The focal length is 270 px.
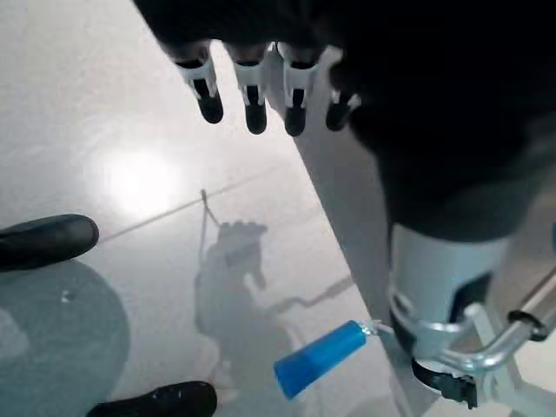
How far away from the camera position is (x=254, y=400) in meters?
0.498

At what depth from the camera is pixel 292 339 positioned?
538mm

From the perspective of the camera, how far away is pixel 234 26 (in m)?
0.068

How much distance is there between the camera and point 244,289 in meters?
0.526

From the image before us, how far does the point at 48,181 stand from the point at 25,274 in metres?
0.157

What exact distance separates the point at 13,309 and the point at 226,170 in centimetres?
41.1

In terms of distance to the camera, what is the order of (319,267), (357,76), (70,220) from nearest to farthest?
(357,76), (70,220), (319,267)

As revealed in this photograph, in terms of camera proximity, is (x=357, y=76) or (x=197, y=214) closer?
(x=357, y=76)

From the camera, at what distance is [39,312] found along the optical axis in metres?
0.425

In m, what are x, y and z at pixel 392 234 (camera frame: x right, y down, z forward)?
(0.035, 0.003, 0.086)

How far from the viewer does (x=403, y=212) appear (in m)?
0.075

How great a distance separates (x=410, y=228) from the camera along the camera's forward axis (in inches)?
3.01

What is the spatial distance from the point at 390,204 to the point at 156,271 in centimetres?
49.2

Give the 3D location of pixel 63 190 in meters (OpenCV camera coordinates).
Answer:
(-0.374, -0.057, 0.459)

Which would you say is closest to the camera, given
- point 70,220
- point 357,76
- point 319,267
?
point 357,76

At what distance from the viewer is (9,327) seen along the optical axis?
40.8 centimetres

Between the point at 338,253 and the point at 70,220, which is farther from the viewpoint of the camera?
the point at 338,253

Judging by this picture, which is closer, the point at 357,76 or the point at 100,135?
the point at 357,76

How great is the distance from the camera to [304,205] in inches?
23.32

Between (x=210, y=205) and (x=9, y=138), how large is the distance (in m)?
0.338

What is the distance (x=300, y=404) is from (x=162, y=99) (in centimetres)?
65.1

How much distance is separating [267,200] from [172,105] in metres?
0.262

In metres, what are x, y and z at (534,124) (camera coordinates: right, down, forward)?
(0.047, -0.019, 0.050)
